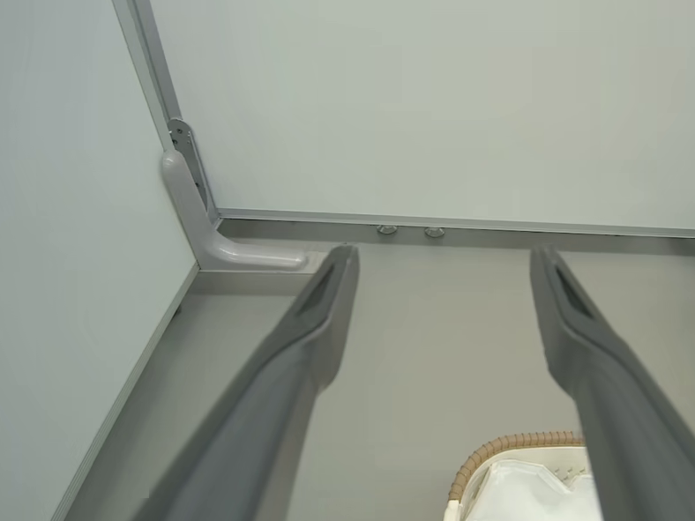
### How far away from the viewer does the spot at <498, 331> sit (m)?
Close to 0.636 m.

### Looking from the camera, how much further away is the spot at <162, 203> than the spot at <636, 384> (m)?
Approximately 0.512 m.

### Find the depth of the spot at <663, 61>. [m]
0.496 m or so.

